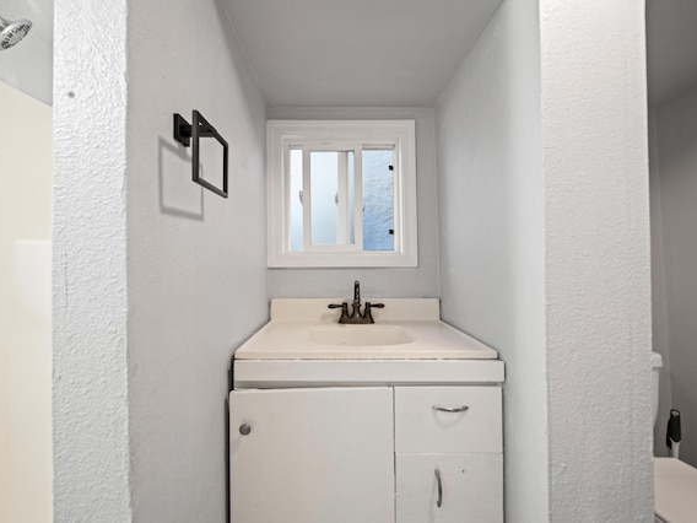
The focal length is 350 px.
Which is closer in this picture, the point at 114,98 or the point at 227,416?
the point at 114,98

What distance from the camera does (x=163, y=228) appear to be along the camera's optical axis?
2.32 feet

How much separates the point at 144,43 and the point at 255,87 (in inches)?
39.6

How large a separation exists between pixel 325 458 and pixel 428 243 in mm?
1175

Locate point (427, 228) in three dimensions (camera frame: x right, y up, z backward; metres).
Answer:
(0.43, 0.18, -1.87)

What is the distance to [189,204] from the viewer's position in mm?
837

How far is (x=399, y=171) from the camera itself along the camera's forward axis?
187 cm

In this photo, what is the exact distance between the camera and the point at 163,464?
2.28 ft

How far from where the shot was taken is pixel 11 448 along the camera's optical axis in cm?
131

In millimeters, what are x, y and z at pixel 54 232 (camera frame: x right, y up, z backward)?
(-495, 49, -581)

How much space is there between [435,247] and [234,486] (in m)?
1.38

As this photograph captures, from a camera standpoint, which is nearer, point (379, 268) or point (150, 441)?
point (150, 441)

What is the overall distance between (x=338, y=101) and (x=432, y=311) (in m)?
1.19

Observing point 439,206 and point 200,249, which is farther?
point 439,206

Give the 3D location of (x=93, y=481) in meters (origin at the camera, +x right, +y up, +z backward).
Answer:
(-0.43, -0.37, -0.58)

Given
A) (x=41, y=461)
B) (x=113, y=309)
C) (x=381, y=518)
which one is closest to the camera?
(x=113, y=309)

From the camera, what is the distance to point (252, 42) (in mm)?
1271

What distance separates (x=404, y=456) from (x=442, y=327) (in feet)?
2.21

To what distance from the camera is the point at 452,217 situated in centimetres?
160

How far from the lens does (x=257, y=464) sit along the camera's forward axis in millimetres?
1080

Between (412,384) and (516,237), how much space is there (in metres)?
0.55

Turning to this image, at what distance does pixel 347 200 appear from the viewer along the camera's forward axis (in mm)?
1953

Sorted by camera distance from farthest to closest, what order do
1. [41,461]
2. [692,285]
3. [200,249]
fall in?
[692,285] → [41,461] → [200,249]
